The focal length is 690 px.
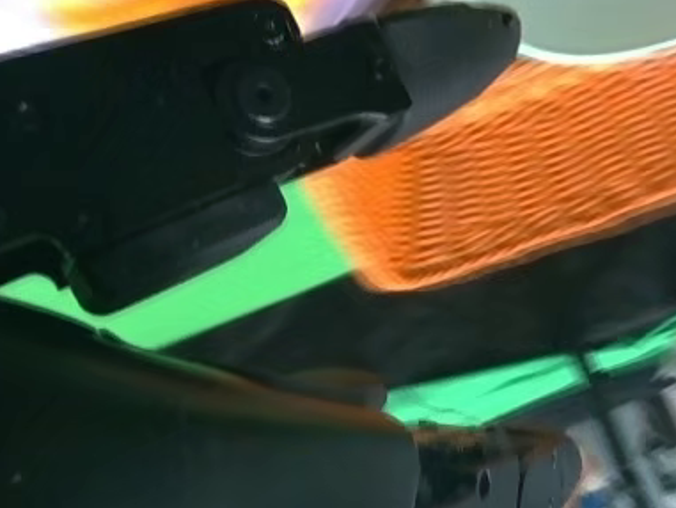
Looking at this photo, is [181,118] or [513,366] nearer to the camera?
[181,118]

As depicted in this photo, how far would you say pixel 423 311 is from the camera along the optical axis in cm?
84.0

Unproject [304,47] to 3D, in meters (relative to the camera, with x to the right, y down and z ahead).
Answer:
(-0.004, -0.026, 0.087)

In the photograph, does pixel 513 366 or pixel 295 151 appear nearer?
pixel 295 151

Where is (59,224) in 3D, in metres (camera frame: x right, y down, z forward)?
(-0.027, -0.003, 0.070)

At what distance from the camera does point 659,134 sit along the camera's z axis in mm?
380

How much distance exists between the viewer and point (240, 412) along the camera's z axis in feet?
0.216

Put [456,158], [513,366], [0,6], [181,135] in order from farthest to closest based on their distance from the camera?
[513,366] → [456,158] → [0,6] → [181,135]

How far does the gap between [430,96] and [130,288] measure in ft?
0.162

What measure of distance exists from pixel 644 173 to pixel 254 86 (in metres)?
0.351

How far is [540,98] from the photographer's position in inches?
15.12

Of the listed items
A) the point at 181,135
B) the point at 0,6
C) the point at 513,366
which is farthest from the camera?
the point at 513,366

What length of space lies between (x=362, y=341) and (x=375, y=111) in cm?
76.5

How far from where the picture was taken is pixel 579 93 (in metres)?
0.383

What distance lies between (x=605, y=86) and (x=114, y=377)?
15.05 inches

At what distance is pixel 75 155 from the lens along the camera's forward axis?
0.236 feet

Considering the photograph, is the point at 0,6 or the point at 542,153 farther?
the point at 542,153

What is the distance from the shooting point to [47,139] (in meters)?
0.071

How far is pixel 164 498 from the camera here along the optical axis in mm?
58

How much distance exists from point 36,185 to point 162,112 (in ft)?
0.050

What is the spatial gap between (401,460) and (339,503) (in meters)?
0.011

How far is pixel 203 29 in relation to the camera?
3.23 inches

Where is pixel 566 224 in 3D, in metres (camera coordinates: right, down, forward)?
(0.129, -0.017, 0.377)
